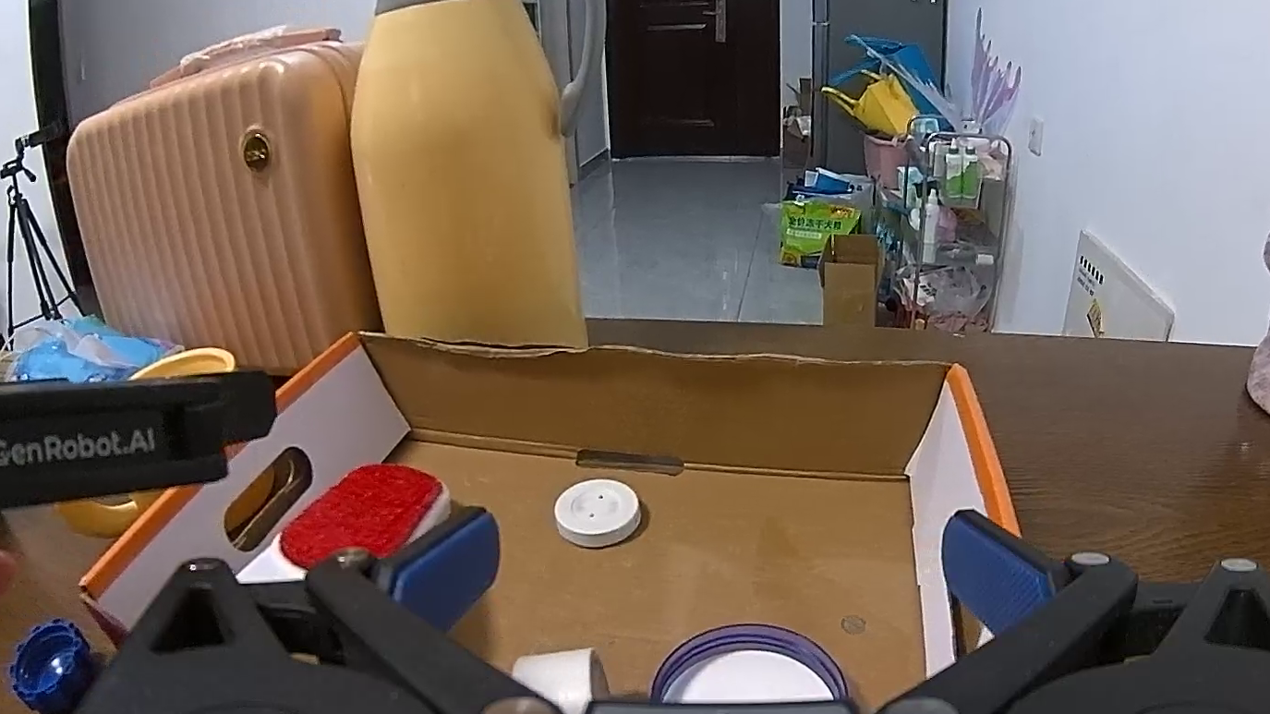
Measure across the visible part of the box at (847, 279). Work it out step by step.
Physical size ≈ 17.5 cm
Edge pixels: (820, 279), (878, 280)
Apparent size = √((878 - 820)² + (280 - 279)²) = 58 px
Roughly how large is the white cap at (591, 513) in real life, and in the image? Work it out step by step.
Physical size ≈ 4.0 cm
Edge pixels: (555, 520), (639, 506)
Apparent size = √((639 - 555)² + (520 - 506)²) = 85 px
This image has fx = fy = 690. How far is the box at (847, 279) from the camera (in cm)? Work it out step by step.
Depth = focal length × physical size / apparent size = 690 × 17.5 / 58 = 208.2 cm
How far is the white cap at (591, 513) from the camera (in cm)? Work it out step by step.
Depth = focal length × physical size / apparent size = 690 × 4.0 / 85 = 32.5 cm
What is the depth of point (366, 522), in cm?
23.7
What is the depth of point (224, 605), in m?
0.064
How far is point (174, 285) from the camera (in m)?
0.396
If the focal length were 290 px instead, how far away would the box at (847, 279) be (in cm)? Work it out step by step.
Depth = focal length × physical size / apparent size = 290 × 17.5 / 58 = 87.5 cm
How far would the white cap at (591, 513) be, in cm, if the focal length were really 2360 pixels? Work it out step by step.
Depth = focal length × physical size / apparent size = 2360 × 4.0 / 85 = 111.1 cm
